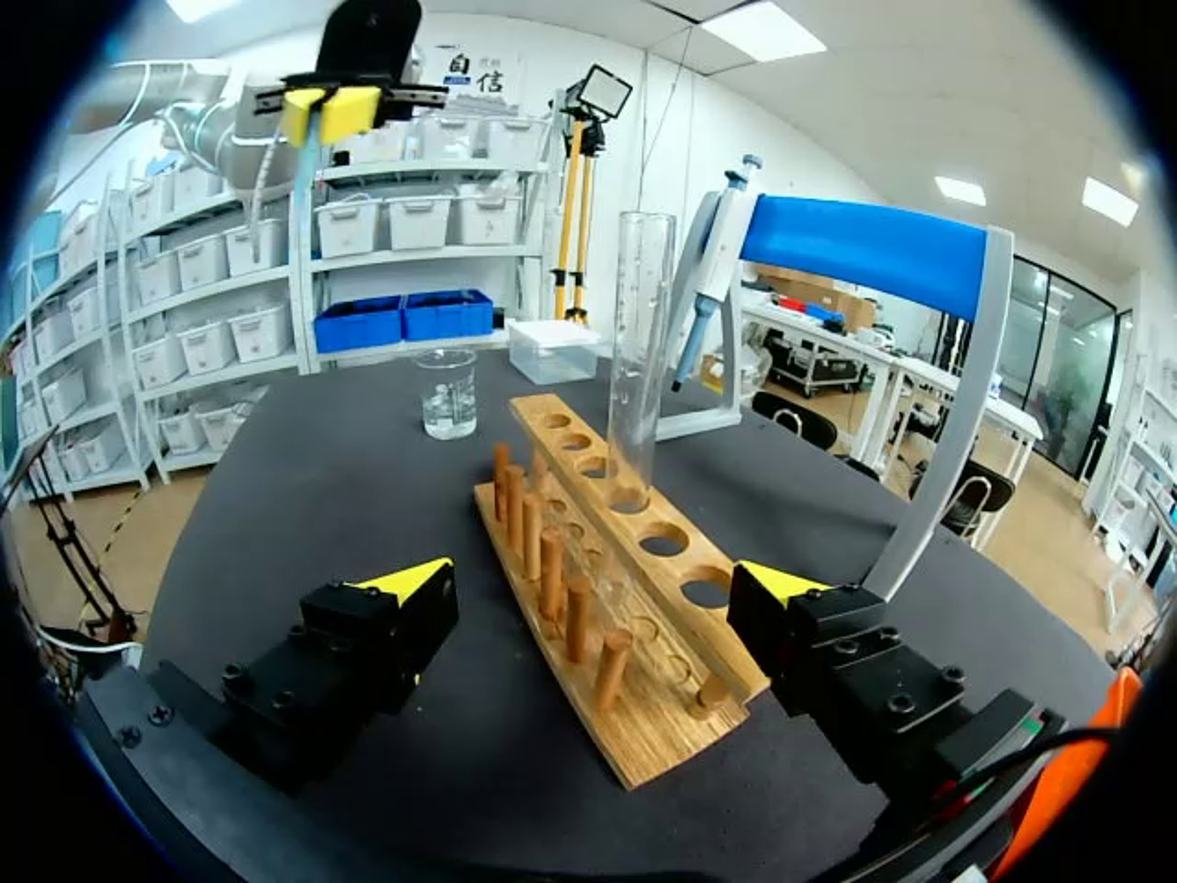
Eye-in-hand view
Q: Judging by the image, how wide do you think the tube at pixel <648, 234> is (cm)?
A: About 1.9 cm
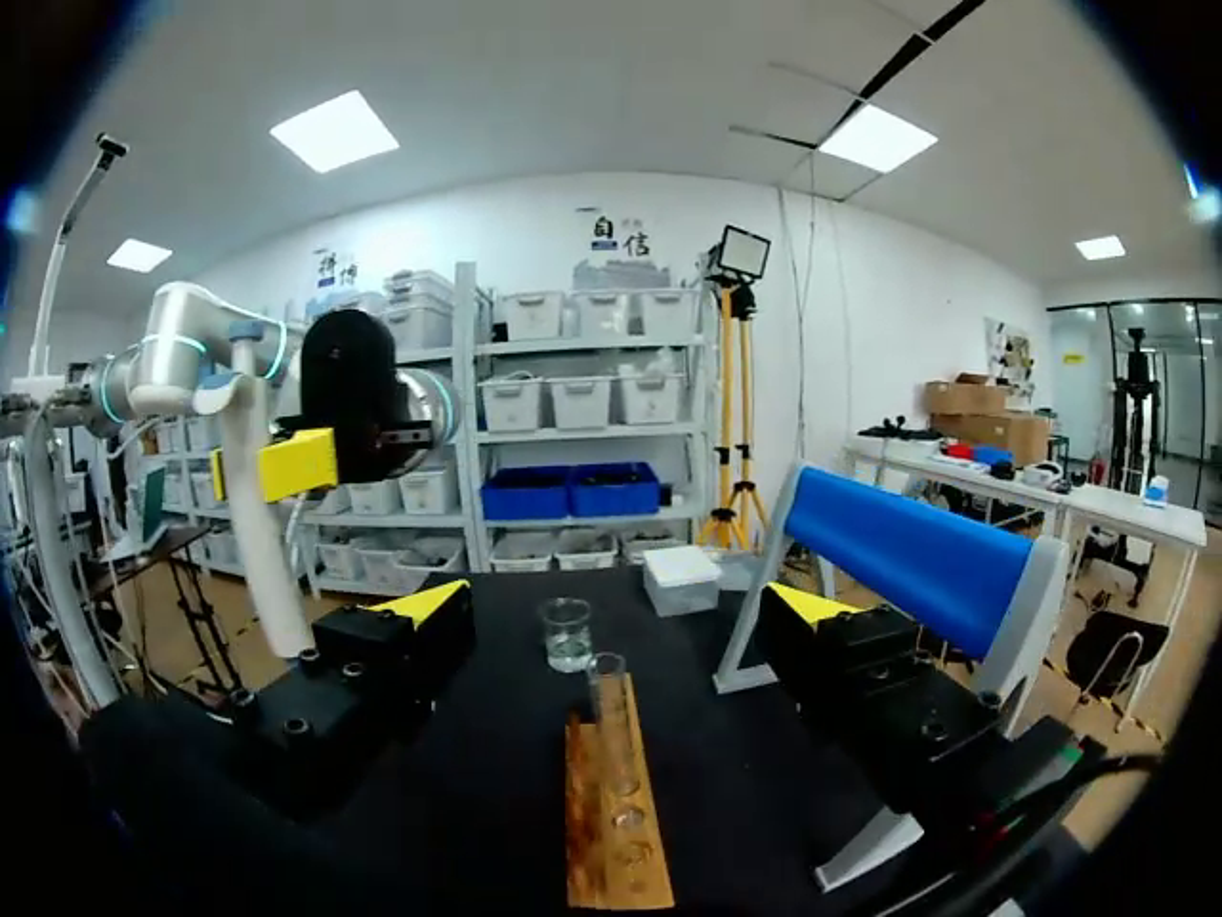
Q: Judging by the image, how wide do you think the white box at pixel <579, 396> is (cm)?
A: About 25.5 cm
